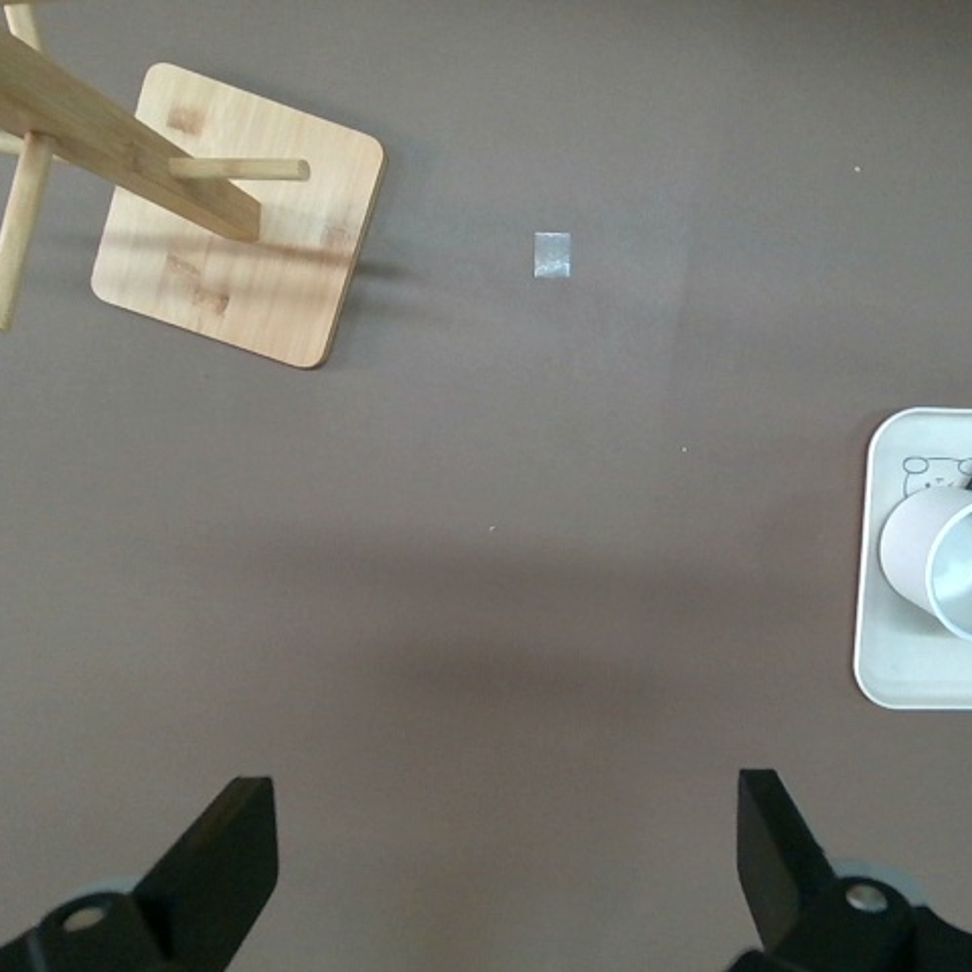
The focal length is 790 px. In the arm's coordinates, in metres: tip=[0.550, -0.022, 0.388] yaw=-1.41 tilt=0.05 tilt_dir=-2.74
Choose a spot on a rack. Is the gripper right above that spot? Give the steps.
Rack: at (211, 223)
Spot straight below the gripper: (540, 506)
Gap right in the picture ≈ -0.196 m
Gap up in the picture ≈ 0.187 m
Picture right, in the arm's axes = (cos(yaw), sin(yaw)) = (cos(-1.41), sin(-1.41)) = (0.160, -0.987)
Picture up, in the arm's axes = (-sin(yaw), cos(yaw)) = (0.987, 0.160)
Move = gap right · picture right + gap up · picture up = -0.196 · (0.160, -0.987) + 0.187 · (0.987, 0.160) = (0.153, 0.223) m
Target = tip + move = (0.550, -0.022) + (0.153, 0.223) = (0.703, 0.201) m
Distance to move = √(0.153² + 0.223²) = 0.270 m
Lined up (within 0.02 m)? 0.270 ≥ 0.02, so no
